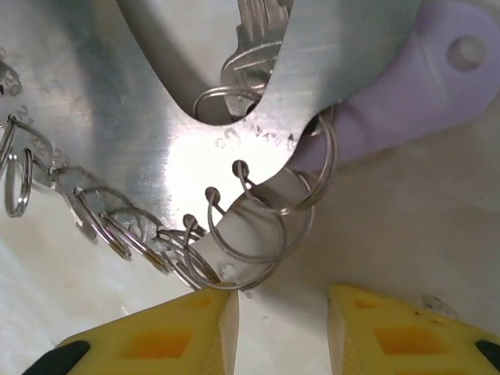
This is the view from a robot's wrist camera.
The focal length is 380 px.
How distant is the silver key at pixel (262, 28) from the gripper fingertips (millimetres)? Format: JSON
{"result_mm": 64}
